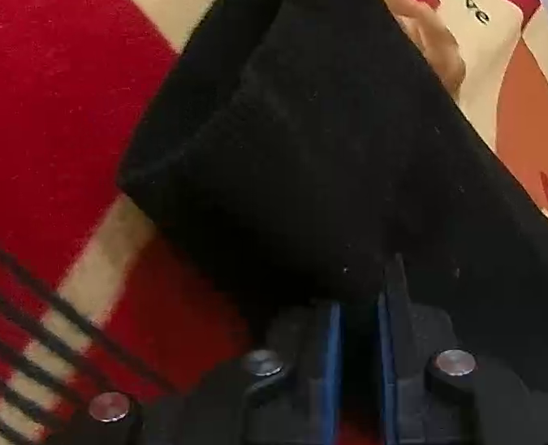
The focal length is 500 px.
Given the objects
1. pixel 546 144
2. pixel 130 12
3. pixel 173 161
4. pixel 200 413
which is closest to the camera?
pixel 200 413

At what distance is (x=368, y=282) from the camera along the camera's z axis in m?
0.113

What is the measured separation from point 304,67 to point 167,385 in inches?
3.34

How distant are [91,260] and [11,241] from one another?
0.019m

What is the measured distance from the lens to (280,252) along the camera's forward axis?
0.111m

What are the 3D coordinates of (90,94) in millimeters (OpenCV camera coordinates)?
(-46, -29, 114)

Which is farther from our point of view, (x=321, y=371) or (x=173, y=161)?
(x=173, y=161)

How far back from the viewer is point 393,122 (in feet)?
0.463

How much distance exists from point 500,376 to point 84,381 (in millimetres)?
84

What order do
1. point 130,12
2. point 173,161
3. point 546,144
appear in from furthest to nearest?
point 546,144 > point 130,12 > point 173,161

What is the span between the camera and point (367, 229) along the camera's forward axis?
4.70 inches

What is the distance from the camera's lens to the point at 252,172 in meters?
0.108

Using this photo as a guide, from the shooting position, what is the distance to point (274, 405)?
0.077 m

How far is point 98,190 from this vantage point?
4.36 inches

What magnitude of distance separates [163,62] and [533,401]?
120mm

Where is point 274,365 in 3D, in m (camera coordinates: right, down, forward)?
(0.000, 0.024, 0.082)

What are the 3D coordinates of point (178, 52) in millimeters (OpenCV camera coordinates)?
(-28, -47, 134)

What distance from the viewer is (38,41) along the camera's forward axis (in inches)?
4.23

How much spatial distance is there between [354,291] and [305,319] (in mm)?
19

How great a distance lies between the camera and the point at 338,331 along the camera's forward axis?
0.317ft

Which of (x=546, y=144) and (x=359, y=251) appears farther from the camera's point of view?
(x=546, y=144)

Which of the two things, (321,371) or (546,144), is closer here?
(321,371)

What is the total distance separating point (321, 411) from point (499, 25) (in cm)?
37.4
